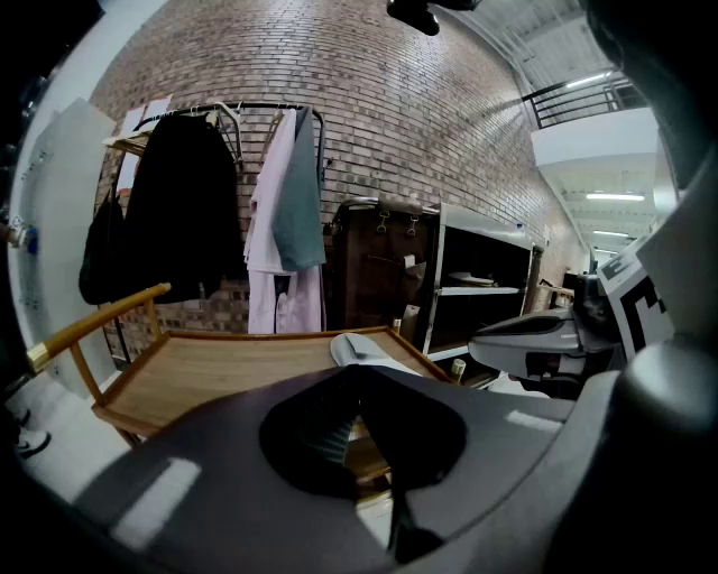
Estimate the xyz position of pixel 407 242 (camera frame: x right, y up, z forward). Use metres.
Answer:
(0.163, 0.138, 0.544)

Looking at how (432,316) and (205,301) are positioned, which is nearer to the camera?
(432,316)

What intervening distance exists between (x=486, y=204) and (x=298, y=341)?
1724 millimetres

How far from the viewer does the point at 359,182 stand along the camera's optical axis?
856 millimetres

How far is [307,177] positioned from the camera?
0.38 metres

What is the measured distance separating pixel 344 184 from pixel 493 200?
1389mm

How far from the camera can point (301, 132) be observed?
1.164 ft

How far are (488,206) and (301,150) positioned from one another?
62.99 inches

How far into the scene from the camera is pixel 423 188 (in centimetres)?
98.4

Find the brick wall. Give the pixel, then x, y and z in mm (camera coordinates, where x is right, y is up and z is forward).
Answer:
[449,147], at (686, 1038, 987)

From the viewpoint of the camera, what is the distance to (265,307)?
0.52 metres

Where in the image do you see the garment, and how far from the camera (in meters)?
(269,259), 0.386 meters

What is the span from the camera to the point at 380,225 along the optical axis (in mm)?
496

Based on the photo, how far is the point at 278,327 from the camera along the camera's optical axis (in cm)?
54.0

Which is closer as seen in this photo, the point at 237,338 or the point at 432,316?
the point at 237,338

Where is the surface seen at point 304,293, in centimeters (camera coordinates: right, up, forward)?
(-16.9, -2.9, 51.7)

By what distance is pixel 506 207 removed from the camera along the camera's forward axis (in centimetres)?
132.1

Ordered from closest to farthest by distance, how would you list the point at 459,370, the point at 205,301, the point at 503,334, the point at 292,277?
the point at 503,334, the point at 459,370, the point at 292,277, the point at 205,301

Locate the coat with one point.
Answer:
(181, 213)

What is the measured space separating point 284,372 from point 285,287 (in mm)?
315
